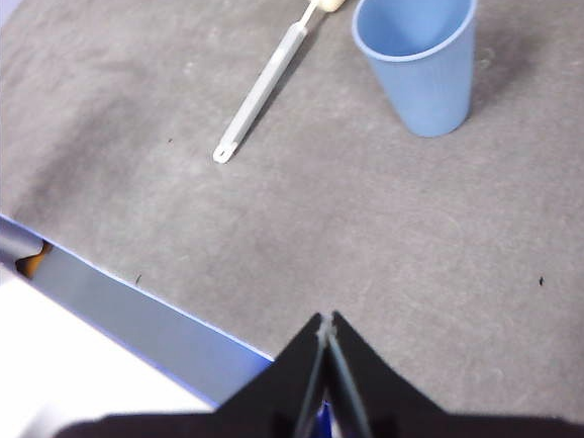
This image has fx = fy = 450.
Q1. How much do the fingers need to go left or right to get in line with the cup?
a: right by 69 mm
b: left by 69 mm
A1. a

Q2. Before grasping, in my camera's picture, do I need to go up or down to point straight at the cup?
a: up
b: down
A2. a

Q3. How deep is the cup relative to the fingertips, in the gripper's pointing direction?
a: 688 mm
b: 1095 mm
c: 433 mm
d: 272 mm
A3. d

